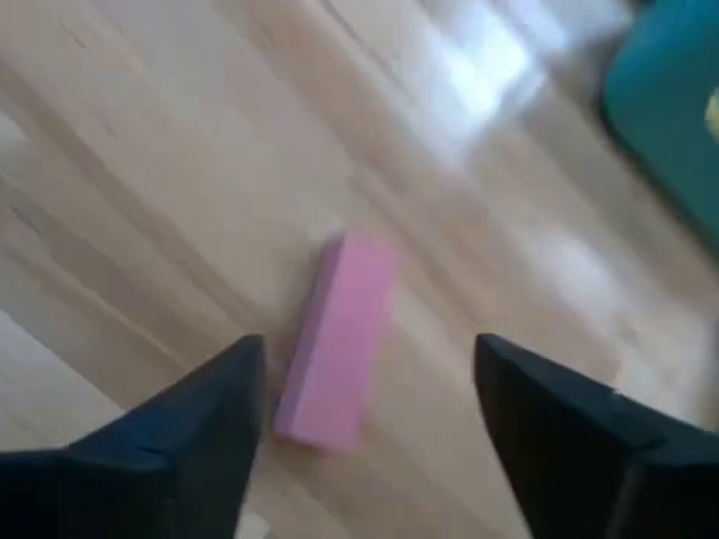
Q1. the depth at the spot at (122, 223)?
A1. ~154 mm.

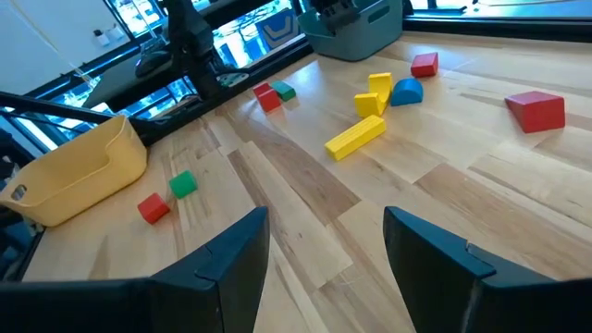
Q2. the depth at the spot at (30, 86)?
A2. ~2390 mm.

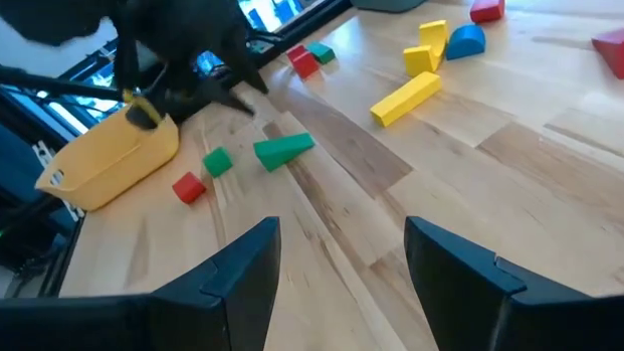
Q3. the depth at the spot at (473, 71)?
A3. ~323 mm.

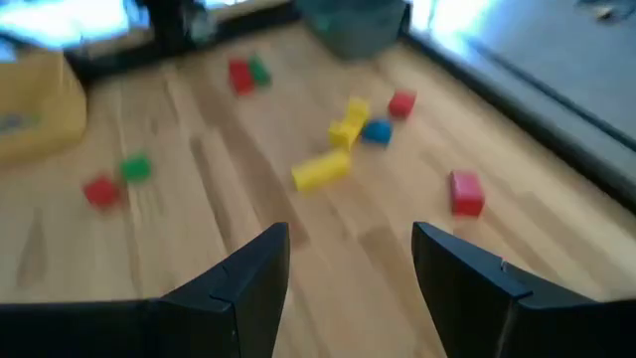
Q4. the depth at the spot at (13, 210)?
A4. ~399 mm.

